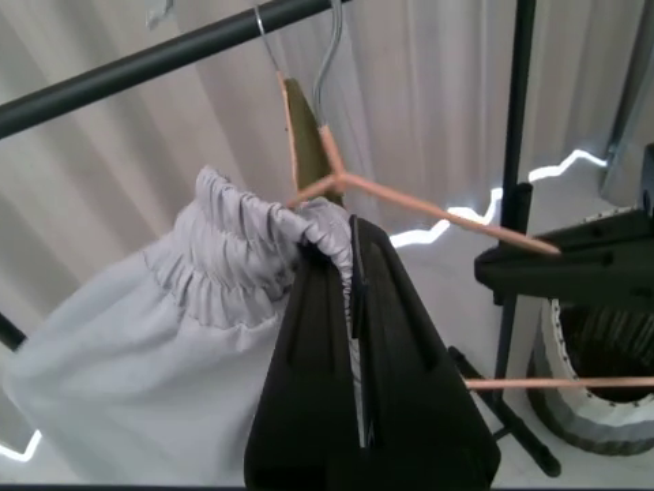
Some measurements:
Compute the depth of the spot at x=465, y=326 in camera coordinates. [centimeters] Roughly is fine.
140 centimeters
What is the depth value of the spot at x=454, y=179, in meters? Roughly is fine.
1.60 meters
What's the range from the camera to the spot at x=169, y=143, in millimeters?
1097 millimeters
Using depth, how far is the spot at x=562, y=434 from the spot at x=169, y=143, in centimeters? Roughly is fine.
120 centimeters
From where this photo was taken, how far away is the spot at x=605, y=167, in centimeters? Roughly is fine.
157 centimeters
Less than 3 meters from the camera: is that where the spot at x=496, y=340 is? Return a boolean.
True
